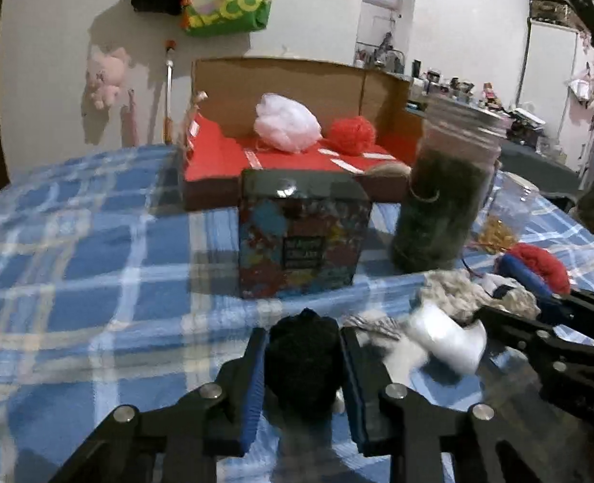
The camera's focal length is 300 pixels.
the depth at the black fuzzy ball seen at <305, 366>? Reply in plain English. About 0.100 m from the camera.
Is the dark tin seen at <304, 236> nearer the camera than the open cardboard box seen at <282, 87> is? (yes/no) yes
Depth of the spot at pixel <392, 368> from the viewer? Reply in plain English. Somewhere near 0.123 m.
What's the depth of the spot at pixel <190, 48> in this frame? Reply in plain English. Estimated at 0.963 m.
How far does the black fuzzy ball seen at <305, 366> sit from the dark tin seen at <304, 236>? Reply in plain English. That's roughly 0.070 m.
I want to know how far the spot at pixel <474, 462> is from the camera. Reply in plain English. Roughly 0.045 m from the viewpoint.
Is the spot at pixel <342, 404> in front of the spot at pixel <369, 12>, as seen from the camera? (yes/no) yes
